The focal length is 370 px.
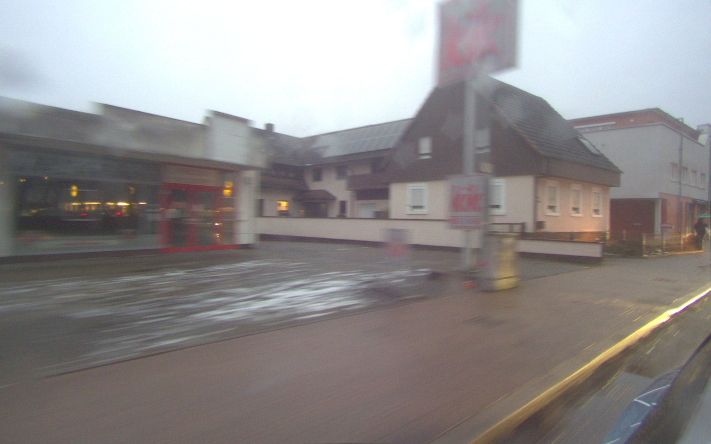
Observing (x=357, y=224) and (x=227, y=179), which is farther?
(x=357, y=224)

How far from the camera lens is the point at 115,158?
1136 centimetres

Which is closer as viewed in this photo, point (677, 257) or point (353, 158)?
point (677, 257)

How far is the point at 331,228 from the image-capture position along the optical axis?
1981 centimetres

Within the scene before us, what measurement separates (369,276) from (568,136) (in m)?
16.7

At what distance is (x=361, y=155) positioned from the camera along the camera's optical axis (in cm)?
2663

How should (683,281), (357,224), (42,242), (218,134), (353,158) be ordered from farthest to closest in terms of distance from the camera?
(353,158) → (357,224) → (218,134) → (42,242) → (683,281)

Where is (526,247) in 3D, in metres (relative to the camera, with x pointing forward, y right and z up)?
(14.09, 6.75, -1.08)

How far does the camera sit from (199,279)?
7883 mm

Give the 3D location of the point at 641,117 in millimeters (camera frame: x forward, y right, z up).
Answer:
(29071, 23035, 7653)

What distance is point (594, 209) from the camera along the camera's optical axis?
1991cm

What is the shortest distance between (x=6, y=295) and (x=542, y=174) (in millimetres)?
18027

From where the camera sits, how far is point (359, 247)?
16.4 metres

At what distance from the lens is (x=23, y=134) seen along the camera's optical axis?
8.54 meters

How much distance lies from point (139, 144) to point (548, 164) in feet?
51.0

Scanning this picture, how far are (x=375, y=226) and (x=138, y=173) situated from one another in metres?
11.1

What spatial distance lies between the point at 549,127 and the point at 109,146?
19.0m

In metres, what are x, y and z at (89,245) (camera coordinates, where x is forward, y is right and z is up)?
(10.91, -7.75, -0.78)

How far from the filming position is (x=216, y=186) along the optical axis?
13.9 m

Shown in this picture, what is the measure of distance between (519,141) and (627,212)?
19.5 metres

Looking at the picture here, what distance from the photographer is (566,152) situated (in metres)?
17.1

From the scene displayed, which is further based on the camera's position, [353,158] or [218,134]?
[353,158]

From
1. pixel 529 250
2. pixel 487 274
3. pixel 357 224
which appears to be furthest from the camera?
pixel 357 224
